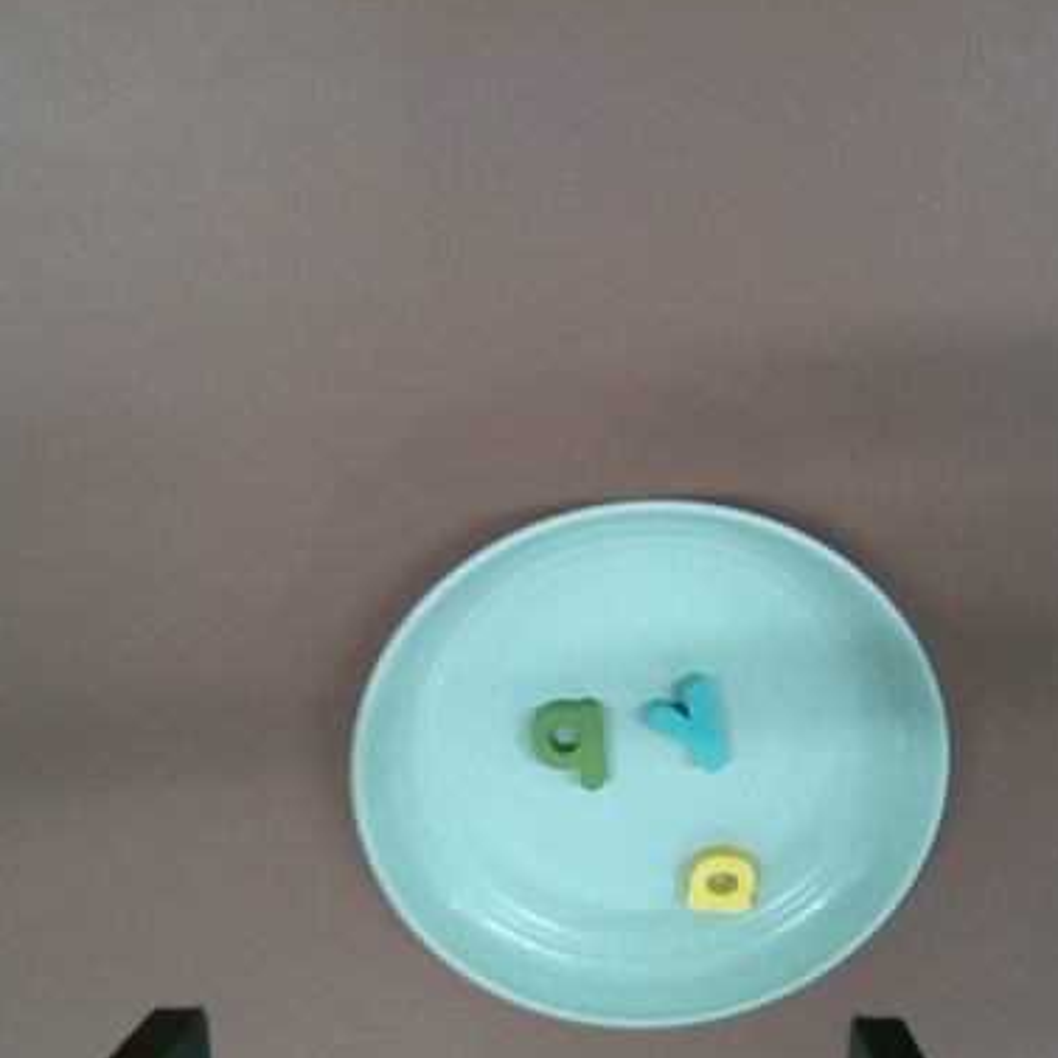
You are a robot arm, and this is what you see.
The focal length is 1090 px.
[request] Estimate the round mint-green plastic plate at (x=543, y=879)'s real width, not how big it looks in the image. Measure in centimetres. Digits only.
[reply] 19.9
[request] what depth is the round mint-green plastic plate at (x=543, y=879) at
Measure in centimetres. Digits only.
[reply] 40.1
